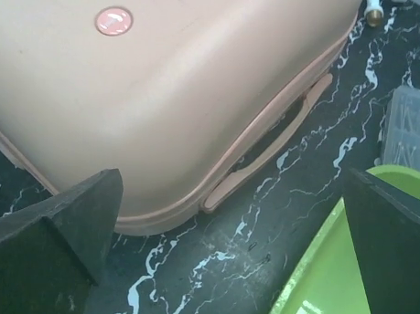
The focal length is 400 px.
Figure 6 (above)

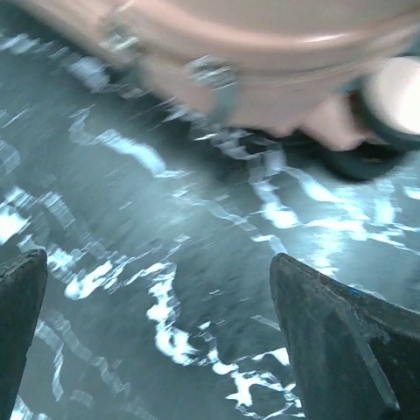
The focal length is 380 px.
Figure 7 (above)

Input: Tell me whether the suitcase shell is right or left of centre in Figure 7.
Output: Right
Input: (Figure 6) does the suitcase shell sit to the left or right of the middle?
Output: Left
